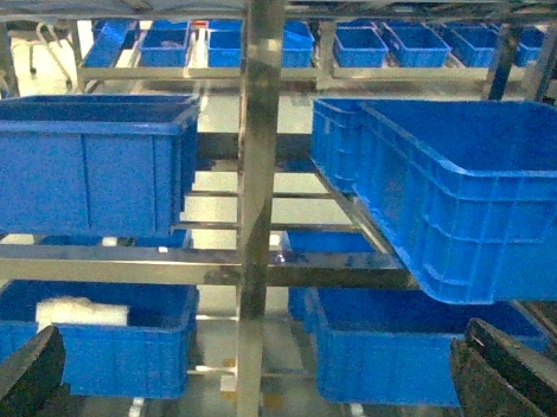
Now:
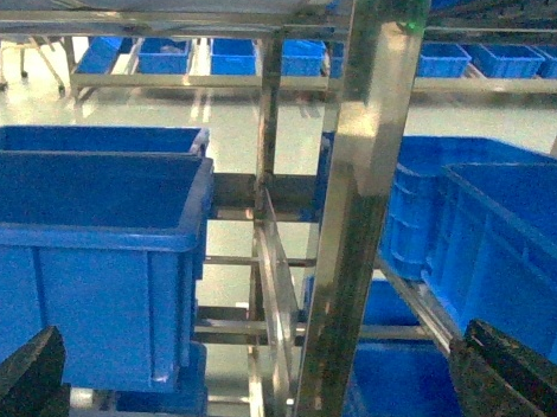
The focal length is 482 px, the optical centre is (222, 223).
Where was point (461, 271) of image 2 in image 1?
[370, 171]
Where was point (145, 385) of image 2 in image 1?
[150, 230]
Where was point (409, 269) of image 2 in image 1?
[346, 185]
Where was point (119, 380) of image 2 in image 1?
[133, 227]
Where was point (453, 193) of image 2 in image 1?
[365, 118]
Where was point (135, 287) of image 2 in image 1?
[144, 160]
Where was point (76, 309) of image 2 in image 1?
[107, 177]
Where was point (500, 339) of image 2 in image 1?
on the gripper
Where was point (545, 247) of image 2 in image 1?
[399, 130]
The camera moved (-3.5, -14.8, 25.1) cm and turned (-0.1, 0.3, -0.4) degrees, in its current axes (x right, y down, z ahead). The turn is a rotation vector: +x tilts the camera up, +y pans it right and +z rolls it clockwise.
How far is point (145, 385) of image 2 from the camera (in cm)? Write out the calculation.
Match in image 1: (150, 230)
Lens distortion: small
Corrected for the turn = (150, 230) rotated by (0.1, -0.3, 0.4) degrees = (147, 229)
Shift in y = 229 - 385 = -156 px
Pixels from centre = 229 - 223 = 6 px
Depth = (focal length · move down - pixels from centre · move ahead) / shift = (482 · (-14.8) - 6 · 25.1) / (-156) = (-7133.6 - 150.6) / (-156) = -7284.2 / (-156) = 46.7 cm
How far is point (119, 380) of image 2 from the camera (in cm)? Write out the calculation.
Match in image 1: (133, 227)
Lens distortion: small
Corrected for the turn = (133, 227) rotated by (0.1, -0.3, 0.4) degrees = (130, 226)
Shift in y = 226 - 380 = -154 px
Pixels from centre = 226 - 223 = 3 px
Depth = (focal length · move down - pixels from centre · move ahead) / shift = (482 · (-14.8) - 3 · 25.1) / (-154) = (-7133.6 - 75.3) / (-154) = -7208.9 / (-154) = 46.8 cm
